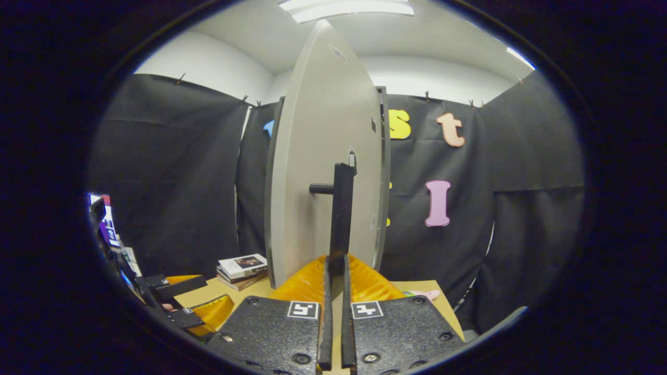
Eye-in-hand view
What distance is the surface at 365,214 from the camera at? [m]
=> Its depth is about 0.321 m.
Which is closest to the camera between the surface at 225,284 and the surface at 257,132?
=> The surface at 225,284 is the nearer one.
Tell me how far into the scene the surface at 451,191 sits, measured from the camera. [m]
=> Somewhere near 0.792 m.
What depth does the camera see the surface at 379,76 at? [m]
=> It's roughly 1.066 m from the lens.
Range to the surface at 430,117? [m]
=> Its depth is about 0.853 m.
